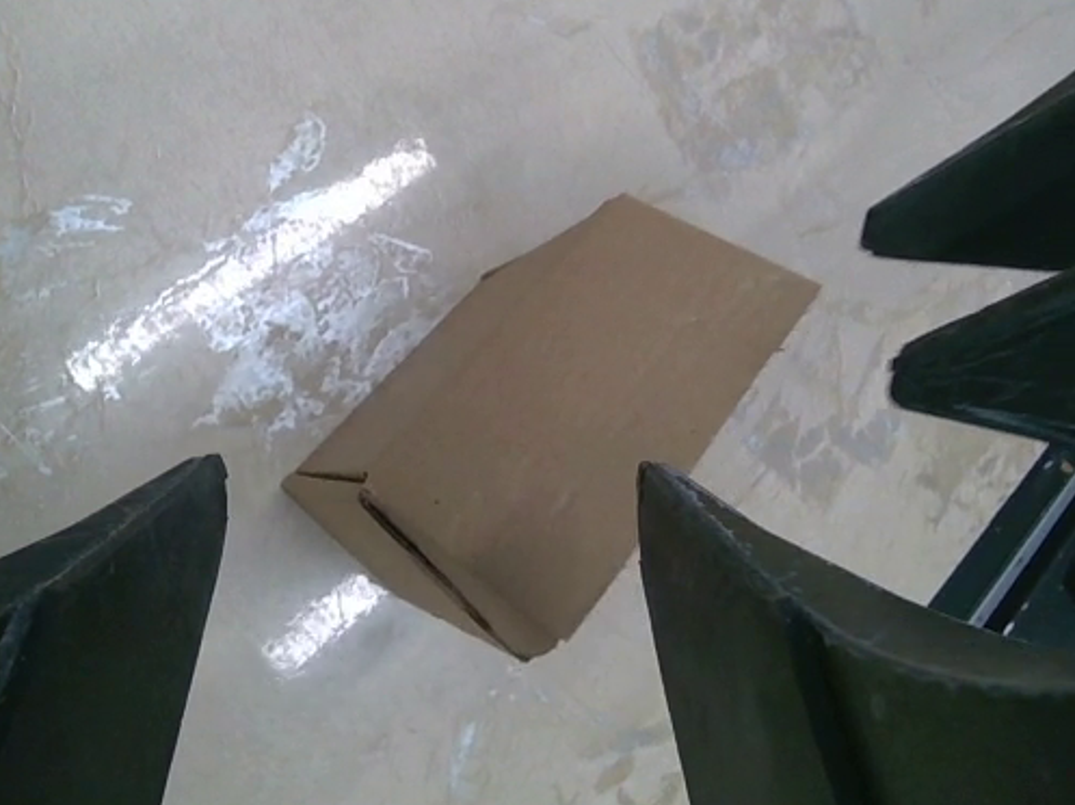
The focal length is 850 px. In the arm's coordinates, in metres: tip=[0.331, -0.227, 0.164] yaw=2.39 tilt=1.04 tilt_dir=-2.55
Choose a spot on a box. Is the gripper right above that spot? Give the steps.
Box: at (476, 483)
Going straight down, the gripper lands at: (346, 476)
Error right in the image ~ 0.024 m
Error up in the image ~ -0.001 m
Image right, in the arm's axes = (cos(yaw), sin(yaw)) = (cos(2.39), sin(2.39)) = (-0.731, 0.683)
Image up, in the arm's axes = (-sin(yaw), cos(yaw)) = (-0.683, -0.731)
Move = error right * image right + error up * image up = 0.024 * (-0.731, 0.683) + (-0.001) * (-0.683, -0.731) = (-0.017, 0.017) m
New position = tip + move = (0.331, -0.227) + (-0.017, 0.017) = (0.314, -0.210) m
Length of the move = sqrt((-0.017)**2 + 0.017**2) = 0.024 m
Lined up (within 0.02 m)? 0.024 >= 0.02, so no
